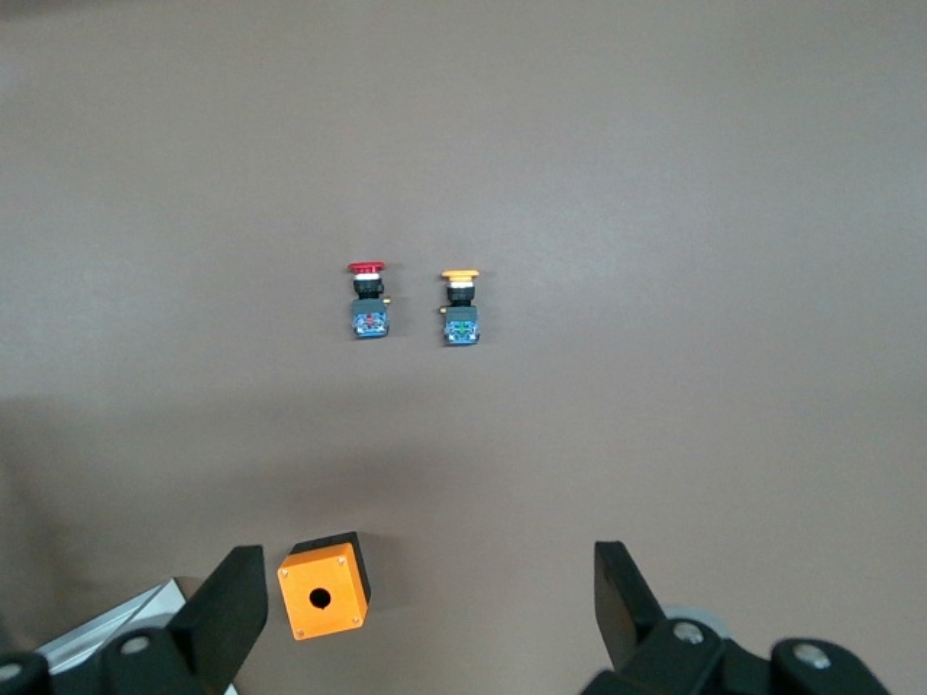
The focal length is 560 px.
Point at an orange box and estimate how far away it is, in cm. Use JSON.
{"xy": [323, 575], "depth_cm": 56.2}
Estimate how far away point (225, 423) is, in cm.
61.2
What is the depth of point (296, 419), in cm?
61.3
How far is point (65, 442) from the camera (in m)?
0.612
